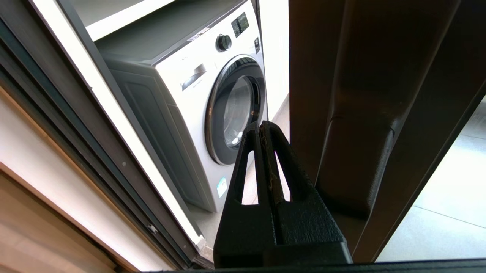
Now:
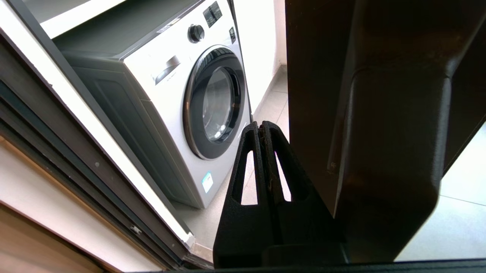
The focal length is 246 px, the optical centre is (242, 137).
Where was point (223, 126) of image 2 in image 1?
[241, 133]
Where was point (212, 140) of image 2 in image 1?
[229, 146]
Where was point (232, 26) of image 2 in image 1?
[257, 37]
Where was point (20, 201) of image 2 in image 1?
[55, 193]
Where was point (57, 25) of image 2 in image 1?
[100, 28]
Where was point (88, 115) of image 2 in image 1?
[120, 117]
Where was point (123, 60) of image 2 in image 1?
[155, 66]
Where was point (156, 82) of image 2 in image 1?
[183, 88]
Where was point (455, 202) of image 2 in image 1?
[474, 228]
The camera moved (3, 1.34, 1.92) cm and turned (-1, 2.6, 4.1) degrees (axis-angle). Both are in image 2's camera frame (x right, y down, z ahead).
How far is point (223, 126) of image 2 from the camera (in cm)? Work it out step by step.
Same point in image 1: (241, 133)
Lens distortion: small
Corrected for the turn = (241, 133) rotated by (1, -2.6, -4.1) degrees = (229, 129)
Shift in x = 229 - 223 = 6 px, too small to triangulate
Estimated depth ≈ 115.7 cm
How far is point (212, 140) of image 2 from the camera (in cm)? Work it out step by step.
Same point in image 1: (229, 146)
Lens distortion: small
Corrected for the turn = (229, 146) rotated by (1, -2.6, -4.1) degrees = (218, 143)
Shift in x = 218 - 212 = 6 px, too small to triangulate
Estimated depth ≈ 104.1 cm
